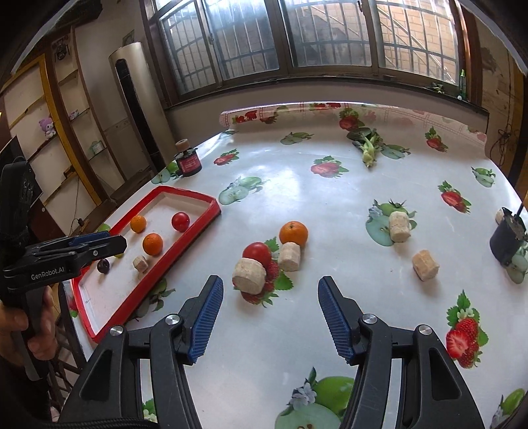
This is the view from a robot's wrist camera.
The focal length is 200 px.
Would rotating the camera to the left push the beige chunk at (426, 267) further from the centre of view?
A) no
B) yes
B)
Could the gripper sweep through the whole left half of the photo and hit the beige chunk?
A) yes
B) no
B)
